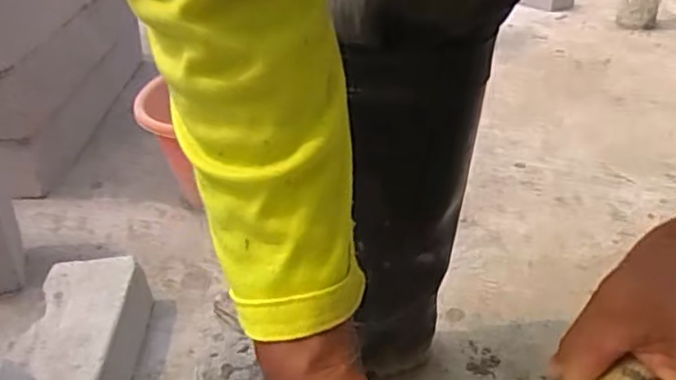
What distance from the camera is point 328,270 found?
29.7cm

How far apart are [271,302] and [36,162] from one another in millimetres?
760

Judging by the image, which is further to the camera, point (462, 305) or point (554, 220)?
point (554, 220)

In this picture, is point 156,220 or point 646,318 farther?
point 156,220

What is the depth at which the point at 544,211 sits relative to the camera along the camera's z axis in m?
0.921

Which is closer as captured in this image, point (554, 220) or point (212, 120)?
point (212, 120)

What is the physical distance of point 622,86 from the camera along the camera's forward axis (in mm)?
1378

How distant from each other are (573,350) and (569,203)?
2.271 feet

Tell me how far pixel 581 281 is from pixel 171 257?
0.503m

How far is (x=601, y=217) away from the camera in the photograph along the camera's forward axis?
90.2cm

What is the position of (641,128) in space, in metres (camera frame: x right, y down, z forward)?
(0.555, -0.112, 1.217)

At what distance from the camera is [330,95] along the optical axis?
0.302m

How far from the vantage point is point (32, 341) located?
0.609 m

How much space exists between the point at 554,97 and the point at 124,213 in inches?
35.60

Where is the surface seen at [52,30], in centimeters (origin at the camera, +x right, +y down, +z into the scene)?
(-43.4, -24.2, 97.0)

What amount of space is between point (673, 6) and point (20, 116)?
1.973 m

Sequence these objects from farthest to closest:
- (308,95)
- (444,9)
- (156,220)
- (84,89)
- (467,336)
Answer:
(84,89) > (156,220) > (467,336) > (444,9) > (308,95)

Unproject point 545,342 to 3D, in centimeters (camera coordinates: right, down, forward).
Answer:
(22.0, 16.2, 69.4)

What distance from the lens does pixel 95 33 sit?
1.101 meters

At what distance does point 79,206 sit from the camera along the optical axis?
92.6 centimetres

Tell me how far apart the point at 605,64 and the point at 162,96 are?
3.551 feet

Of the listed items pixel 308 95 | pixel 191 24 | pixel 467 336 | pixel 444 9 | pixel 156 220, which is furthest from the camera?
pixel 156 220

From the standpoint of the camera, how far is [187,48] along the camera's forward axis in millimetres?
269
